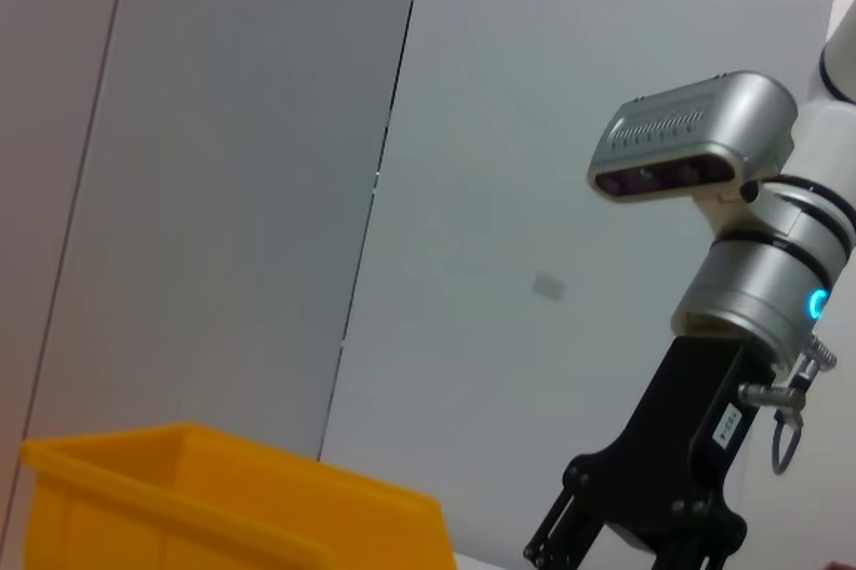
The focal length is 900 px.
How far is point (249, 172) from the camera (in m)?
0.72
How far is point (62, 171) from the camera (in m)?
0.53
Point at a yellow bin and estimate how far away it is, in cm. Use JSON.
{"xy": [182, 510], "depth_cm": 43.0}
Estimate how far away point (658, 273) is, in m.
0.87
